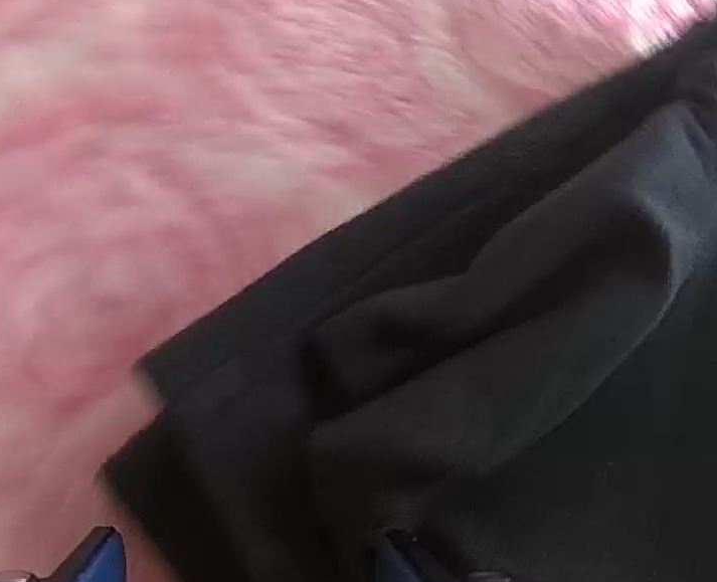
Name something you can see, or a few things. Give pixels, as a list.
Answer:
- soft black fleece garment (620, 367)

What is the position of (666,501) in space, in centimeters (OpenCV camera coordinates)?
(8.7, 5.5, 19.0)

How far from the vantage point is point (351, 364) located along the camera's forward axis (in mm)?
170

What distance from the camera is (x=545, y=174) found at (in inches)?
8.46

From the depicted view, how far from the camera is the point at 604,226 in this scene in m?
0.174

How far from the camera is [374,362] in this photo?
169 millimetres

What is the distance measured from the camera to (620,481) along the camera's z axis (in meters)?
0.188

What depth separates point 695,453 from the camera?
0.197 meters

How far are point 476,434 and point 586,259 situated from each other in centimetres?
5.1

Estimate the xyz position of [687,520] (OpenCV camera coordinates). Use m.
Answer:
(0.094, 0.061, 0.189)

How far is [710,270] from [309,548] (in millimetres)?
148

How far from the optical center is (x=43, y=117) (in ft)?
0.657

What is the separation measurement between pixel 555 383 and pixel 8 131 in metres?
0.161

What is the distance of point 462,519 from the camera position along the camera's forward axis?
170 millimetres
